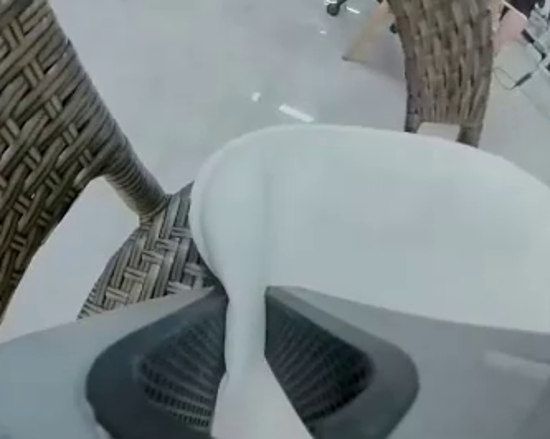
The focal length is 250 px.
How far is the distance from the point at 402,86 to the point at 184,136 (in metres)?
0.92

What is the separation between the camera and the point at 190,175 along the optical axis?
0.58 metres

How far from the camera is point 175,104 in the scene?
632 mm

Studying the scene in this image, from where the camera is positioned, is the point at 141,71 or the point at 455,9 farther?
the point at 141,71

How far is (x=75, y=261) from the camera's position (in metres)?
0.44

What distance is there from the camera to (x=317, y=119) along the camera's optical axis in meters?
0.73

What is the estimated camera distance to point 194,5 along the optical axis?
2.722 feet

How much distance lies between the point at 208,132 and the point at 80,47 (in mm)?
675

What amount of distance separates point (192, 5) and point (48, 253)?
113.7 centimetres

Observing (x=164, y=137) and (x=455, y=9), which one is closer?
(x=455, y=9)

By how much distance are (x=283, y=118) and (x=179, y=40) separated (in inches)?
20.52

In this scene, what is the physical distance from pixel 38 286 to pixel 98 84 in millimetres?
610

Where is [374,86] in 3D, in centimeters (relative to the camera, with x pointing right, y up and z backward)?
(40.5, 50.7, -86.7)

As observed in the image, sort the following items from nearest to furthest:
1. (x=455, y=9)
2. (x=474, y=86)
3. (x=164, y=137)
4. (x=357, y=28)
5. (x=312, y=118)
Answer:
(x=455, y=9) < (x=474, y=86) < (x=164, y=137) < (x=312, y=118) < (x=357, y=28)

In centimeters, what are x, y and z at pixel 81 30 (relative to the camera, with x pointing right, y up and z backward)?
(-78.9, 74.1, -64.7)

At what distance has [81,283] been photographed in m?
0.43

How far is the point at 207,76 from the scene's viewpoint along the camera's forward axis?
693 mm

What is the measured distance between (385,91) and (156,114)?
0.85 m

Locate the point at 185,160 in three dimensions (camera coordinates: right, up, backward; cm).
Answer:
(-22.3, 14.3, -58.5)

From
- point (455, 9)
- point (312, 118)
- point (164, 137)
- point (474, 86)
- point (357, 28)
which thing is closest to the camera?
point (455, 9)

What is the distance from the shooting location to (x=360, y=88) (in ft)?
2.76

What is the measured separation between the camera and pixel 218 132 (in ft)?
2.08

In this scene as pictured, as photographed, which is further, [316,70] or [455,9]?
[316,70]
